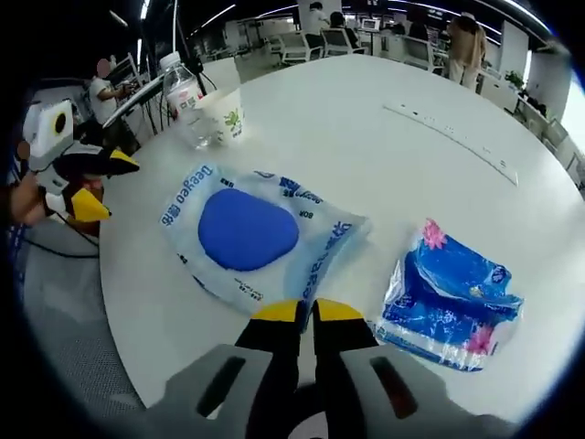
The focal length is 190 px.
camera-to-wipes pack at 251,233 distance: 16.5 cm
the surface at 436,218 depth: 16.0 cm
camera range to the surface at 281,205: 18.1 cm
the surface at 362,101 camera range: 32.0 cm
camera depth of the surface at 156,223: 19.9 cm
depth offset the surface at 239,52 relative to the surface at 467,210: 353.2 cm
